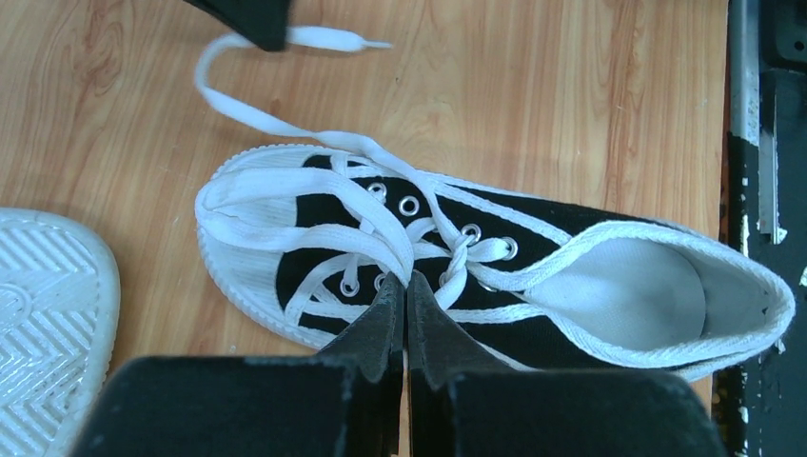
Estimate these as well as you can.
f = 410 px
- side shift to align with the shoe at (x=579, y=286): 77 millimeters to the right
